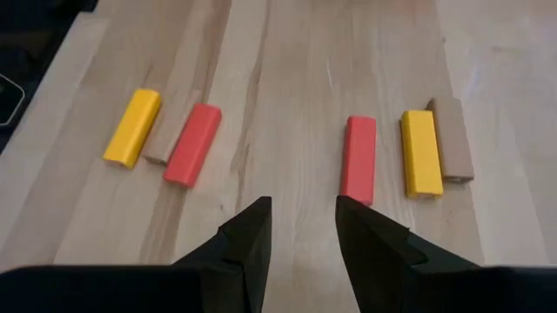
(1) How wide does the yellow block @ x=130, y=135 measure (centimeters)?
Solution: 2.6 cm
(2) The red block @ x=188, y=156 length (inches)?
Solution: 2.9 in
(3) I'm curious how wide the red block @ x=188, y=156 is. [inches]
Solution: 1.0 in
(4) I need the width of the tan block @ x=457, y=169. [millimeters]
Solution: 24 mm
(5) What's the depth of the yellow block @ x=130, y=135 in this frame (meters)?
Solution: 0.247 m
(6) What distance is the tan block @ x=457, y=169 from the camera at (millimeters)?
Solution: 221 mm
